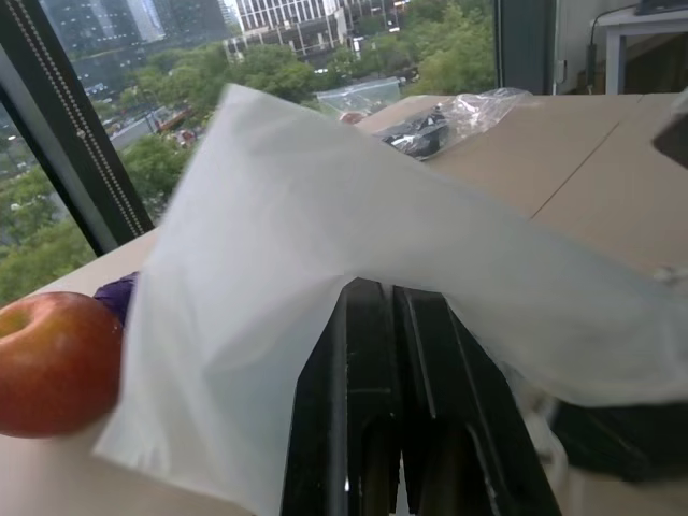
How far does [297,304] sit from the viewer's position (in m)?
0.10

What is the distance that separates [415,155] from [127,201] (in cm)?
76.0

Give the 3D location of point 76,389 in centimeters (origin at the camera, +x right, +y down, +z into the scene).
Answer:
(-15.6, 7.4, 24.7)

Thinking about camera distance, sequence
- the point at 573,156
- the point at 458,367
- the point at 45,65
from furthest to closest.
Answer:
the point at 45,65
the point at 573,156
the point at 458,367

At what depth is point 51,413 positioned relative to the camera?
0.802ft

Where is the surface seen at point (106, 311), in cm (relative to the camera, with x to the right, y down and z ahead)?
(-15.0, 3.1, 26.9)

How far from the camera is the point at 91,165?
918mm

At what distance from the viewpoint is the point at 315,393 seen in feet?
0.21

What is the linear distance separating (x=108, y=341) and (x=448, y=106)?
0.49 m

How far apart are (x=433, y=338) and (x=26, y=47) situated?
1.02 m

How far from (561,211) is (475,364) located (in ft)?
1.07

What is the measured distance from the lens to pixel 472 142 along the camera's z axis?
50.8 cm

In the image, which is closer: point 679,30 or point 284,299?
point 284,299

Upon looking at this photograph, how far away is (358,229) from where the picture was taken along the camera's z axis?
0.318ft

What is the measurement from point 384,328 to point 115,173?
103.9 cm

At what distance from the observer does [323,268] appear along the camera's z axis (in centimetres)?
9.7

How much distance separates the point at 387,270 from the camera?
92mm

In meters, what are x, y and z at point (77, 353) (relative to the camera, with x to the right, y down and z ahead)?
(-0.152, 0.052, 0.242)

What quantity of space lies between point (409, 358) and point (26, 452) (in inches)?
11.03

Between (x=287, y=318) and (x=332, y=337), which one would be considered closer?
(x=332, y=337)

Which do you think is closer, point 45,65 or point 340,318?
point 340,318

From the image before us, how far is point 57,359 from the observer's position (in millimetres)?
235

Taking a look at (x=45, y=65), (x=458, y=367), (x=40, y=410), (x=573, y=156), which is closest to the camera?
(x=458, y=367)
